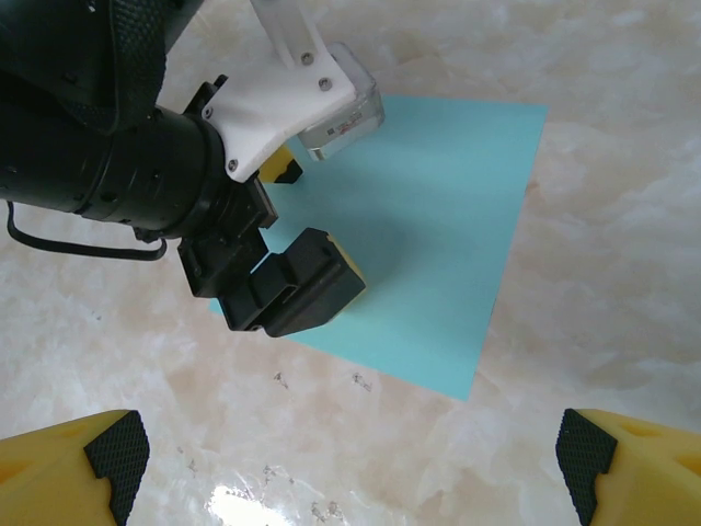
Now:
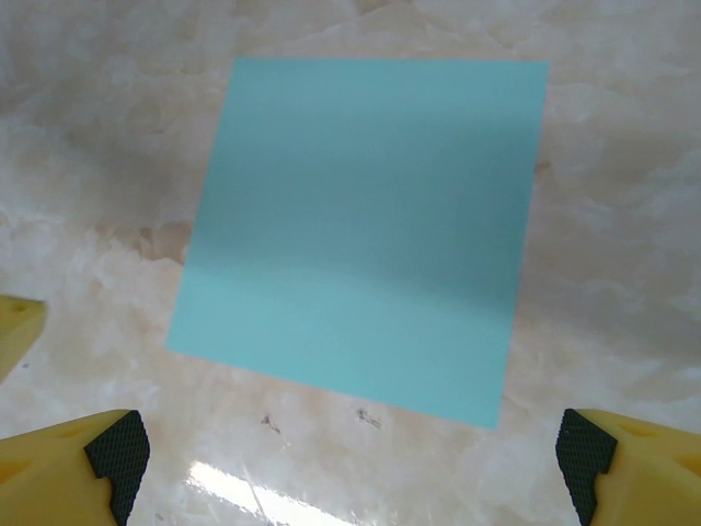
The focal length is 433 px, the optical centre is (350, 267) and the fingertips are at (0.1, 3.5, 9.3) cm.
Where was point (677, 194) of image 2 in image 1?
[643, 214]
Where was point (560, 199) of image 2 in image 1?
[544, 213]
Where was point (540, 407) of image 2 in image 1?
[509, 385]
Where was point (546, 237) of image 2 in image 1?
[529, 242]
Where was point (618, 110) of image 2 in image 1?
[599, 144]
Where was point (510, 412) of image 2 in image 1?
[482, 387]
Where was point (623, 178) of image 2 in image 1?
[599, 198]
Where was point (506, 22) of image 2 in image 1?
[513, 73]
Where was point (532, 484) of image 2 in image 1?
[494, 452]
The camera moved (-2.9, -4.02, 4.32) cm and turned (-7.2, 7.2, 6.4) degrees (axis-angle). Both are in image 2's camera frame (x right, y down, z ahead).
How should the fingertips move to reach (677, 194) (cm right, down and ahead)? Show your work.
Match in image 1: (643, 214)
Lens distortion: small
Without the rotation = (643, 214) rotated by (7.2, -7.2, -6.4) degrees = (566, 135)
Disparity in x = 566 - 677 = -111 px
Pixels from centre = 566 - 350 = 216 px
Depth = (focal length * move right - pixels from centre * move ahead) / disparity = (433 * (-2.9) - 216 * 4.32) / (-111) = (-1255.7 - 933.12) / (-111) = -2188.82 / (-111) = 19.7 cm
Right of the camera: about 15.1 cm
Down from the camera: about -3.4 cm
Offset = (right, down, depth) - fingertips = (15.1, -3.4, 19.7) - (0.1, 3.5, 9.3) = (15.0, -6.9, 10.4) cm
Between the fingers? no
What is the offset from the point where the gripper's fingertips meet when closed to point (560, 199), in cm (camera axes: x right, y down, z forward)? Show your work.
Match in image 1: (544, 213)
Lens distortion: small
Without the rotation = (544, 213) rotated by (7.2, -7.2, -6.4) degrees = (476, 142)
Disparity in x = 476 - 560 = -84 px
Pixels from centre = 476 - 350 = 126 px
Depth = (focal length * move right - pixels from centre * move ahead) / disparity = (433 * (-2.9) - 126 * 4.32) / (-84) = (-1255.7 - 544.32) / (-84) = -1800.02 / (-84) = 21.4 cm
Right of the camera = (x - centre x) * depth / focal length = (560 - 350) * 21.4 / 433 = 10.4 cm
Down from the camera = (y - centre y) * depth / focal length = (199 - 267) * 21.4 / 433 = -3.4 cm
Offset = (right, down, depth) - fingertips = (10.4, -3.4, 21.4) - (0.1, 3.5, 9.3) = (10.3, -6.9, 12.1) cm
Between the fingers? no
